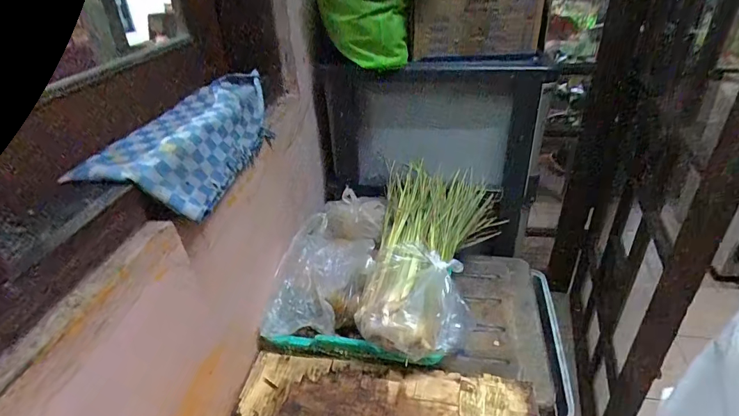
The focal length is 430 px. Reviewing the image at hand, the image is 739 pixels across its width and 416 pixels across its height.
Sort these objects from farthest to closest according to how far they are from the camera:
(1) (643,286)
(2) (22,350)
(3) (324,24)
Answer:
(1) (643,286) > (3) (324,24) > (2) (22,350)

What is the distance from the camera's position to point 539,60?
2.710 ft

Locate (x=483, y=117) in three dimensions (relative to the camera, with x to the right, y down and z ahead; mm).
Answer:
(276, -217, 1034)

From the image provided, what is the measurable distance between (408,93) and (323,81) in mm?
183

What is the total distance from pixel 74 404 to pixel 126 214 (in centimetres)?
17.5

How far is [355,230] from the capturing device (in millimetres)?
849

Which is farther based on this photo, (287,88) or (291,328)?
(287,88)

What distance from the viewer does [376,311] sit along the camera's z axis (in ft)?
2.20

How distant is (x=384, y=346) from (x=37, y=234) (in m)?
0.45

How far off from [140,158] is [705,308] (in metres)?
1.10

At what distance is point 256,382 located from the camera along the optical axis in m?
0.68

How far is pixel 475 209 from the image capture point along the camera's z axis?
0.95 m

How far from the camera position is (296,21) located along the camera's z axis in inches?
30.43

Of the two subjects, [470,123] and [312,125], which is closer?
[312,125]

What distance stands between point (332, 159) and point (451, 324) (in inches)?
17.64

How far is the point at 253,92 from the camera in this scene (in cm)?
69.7

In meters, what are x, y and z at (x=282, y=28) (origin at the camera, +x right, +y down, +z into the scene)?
(-0.155, -0.323, 0.770)

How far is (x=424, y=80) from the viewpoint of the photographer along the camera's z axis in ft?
2.91

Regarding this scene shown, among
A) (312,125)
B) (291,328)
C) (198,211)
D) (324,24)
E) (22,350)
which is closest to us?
(22,350)

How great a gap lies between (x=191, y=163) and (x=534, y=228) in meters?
1.56

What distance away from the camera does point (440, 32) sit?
83.3 cm

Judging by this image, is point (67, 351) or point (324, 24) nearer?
point (67, 351)

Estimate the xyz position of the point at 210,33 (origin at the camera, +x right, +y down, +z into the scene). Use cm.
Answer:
(-26.6, -29.2, 71.8)
